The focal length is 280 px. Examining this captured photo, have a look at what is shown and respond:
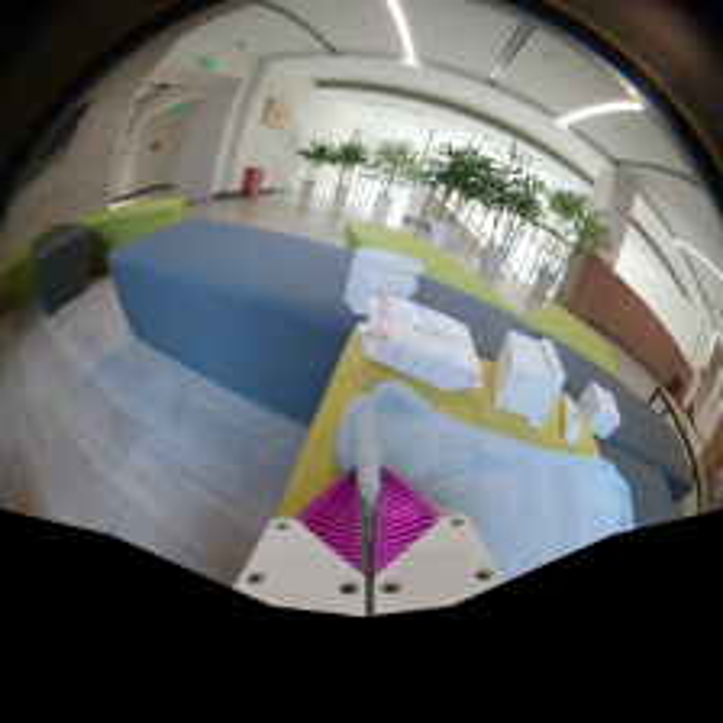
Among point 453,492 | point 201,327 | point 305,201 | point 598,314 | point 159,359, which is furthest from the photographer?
point 305,201

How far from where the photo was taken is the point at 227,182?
379.1 centimetres

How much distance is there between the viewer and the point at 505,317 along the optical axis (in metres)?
0.760

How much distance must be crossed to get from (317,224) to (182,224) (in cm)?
279.4

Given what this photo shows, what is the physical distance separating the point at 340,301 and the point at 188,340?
44.3cm

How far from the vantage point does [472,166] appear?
289.5cm

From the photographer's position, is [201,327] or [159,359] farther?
[159,359]

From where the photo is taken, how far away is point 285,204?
4163 millimetres

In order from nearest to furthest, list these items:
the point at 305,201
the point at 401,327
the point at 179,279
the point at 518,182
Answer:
1. the point at 401,327
2. the point at 179,279
3. the point at 518,182
4. the point at 305,201

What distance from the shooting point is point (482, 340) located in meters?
0.578

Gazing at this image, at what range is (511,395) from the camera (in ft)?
0.978

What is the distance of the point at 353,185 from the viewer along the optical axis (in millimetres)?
5380

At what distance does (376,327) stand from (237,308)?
13.63 inches

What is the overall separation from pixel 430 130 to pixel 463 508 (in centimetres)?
684.2

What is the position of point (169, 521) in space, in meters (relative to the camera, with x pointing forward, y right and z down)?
(0.417, -0.413, 0.344)

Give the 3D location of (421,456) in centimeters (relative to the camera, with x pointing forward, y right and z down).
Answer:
(19.4, 4.3, 6.9)

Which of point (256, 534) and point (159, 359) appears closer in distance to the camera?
point (256, 534)

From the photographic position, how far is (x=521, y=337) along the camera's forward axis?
34.3 centimetres

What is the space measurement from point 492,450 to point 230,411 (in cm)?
68.6

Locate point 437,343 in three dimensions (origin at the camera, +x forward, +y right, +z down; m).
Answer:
(0.316, 0.086, -0.020)

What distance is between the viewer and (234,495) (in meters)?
0.530

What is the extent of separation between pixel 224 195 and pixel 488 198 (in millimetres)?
4337
